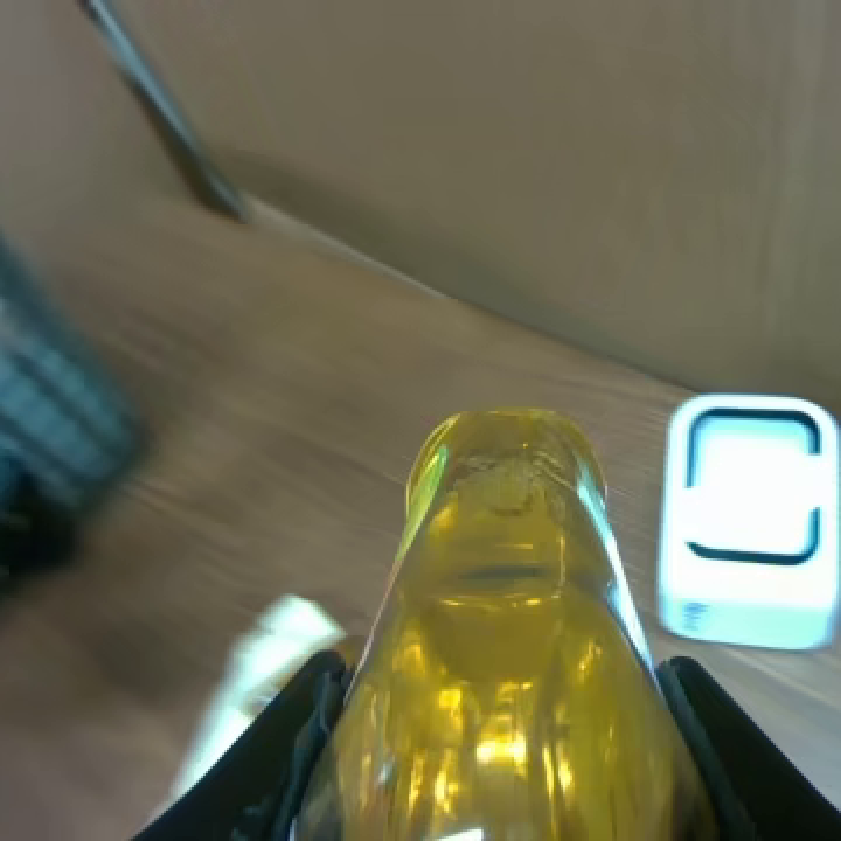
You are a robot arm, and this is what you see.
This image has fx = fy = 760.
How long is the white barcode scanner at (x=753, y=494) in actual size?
I make the white barcode scanner at (x=753, y=494) about 0.14 m.
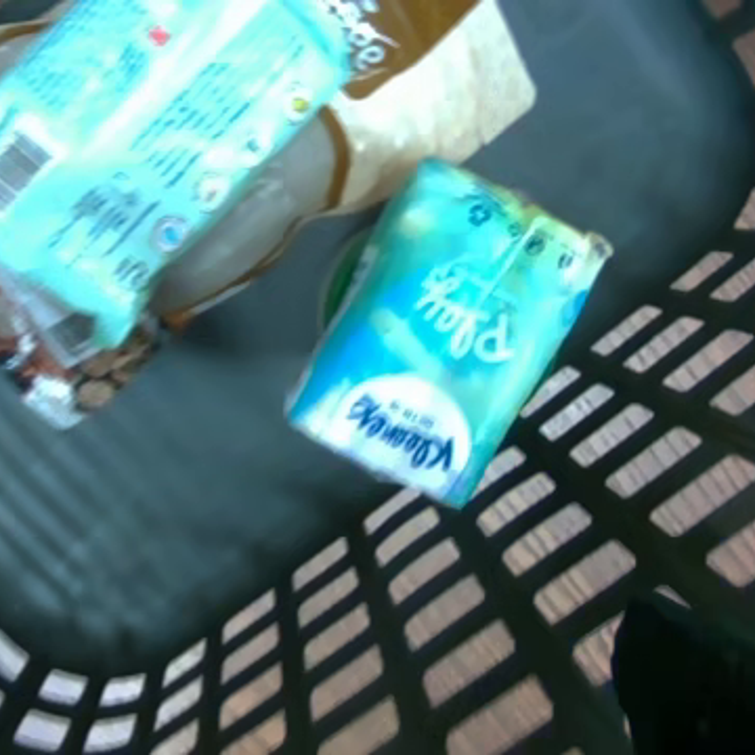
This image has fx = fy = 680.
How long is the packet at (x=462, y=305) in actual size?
I make the packet at (x=462, y=305) about 0.07 m.
